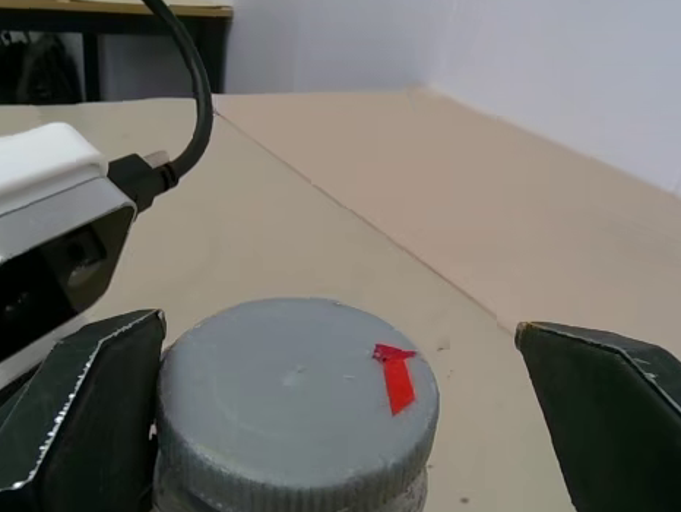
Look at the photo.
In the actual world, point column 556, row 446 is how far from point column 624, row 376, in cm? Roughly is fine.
2 cm
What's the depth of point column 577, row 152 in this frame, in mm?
737 mm
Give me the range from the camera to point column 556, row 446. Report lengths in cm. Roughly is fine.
9 cm
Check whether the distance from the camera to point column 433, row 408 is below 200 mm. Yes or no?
yes
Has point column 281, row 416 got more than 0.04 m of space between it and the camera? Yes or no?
yes
